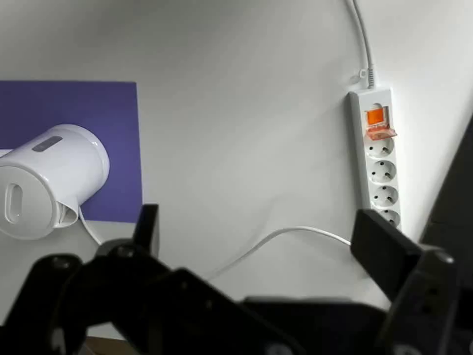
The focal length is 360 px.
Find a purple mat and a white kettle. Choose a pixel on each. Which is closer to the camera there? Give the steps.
Purple mat: pixel (114, 108), depth ≈ 61.4 cm
White kettle: pixel (40, 183), depth ≈ 50.7 cm
Depths: 50.7 < 61.4
Answer: white kettle
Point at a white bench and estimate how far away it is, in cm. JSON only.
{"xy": [227, 108], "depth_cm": 59.0}
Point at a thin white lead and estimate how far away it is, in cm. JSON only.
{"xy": [301, 228], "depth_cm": 65.2}
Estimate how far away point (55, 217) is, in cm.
53.1
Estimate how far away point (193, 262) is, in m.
0.709
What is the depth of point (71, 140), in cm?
58.9
